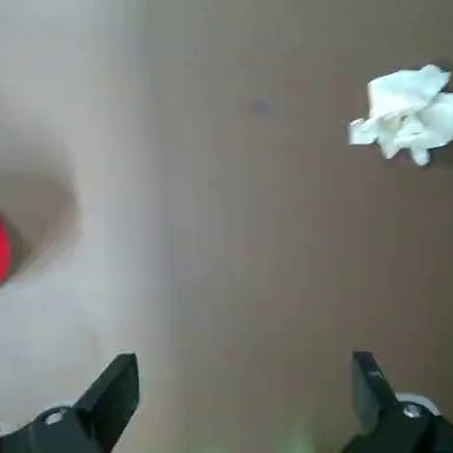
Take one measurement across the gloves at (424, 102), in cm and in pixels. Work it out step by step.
Physical span ≈ 13.7 cm
Edges: (403, 149), (440, 68)
Span in pixels = √((440 - 403)² + (149 - 68)²) = 89 px
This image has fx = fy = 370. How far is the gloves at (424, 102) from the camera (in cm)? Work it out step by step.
Distance = focal length × physical span / span in pixels = 370 × 13.7 / 89 = 57.0 cm
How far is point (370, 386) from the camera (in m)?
0.111
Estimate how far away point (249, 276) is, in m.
0.637
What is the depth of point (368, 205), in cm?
61.6
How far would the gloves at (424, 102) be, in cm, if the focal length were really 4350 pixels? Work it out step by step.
Distance = focal length × physical span / span in pixels = 4350 × 13.7 / 89 = 669.6 cm
